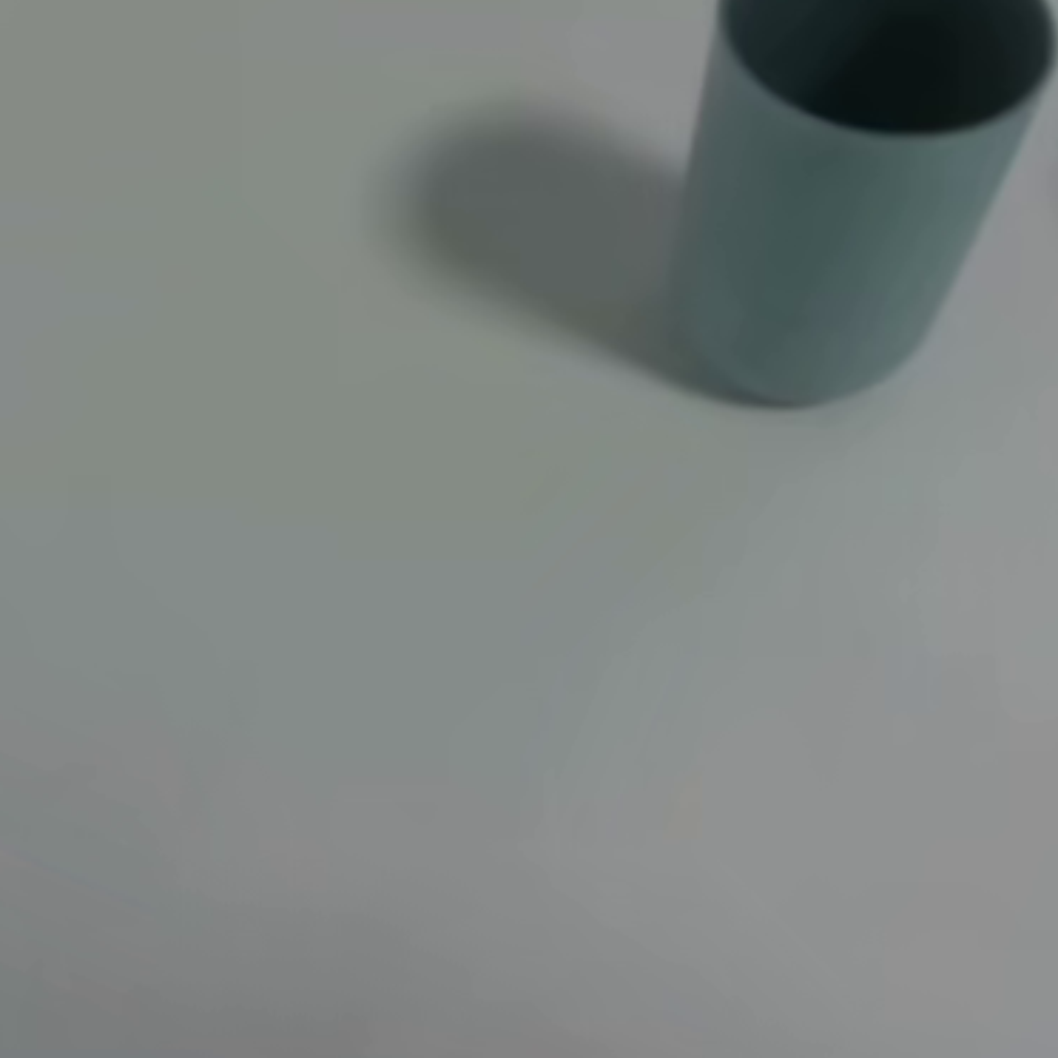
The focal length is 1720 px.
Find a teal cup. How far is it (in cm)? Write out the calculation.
Location: (866, 143)
Endpoints: (696, 123), (994, 198)
Apparent size = √((994 - 696)² + (198 - 123)²) = 307 px
Real size ≈ 6.3 cm
Distance = focal length × real size / apparent size = 1720 × 6.3 / 307 = 35.3 cm
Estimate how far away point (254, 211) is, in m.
0.458
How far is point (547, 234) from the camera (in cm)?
45.3
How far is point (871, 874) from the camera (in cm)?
34.6
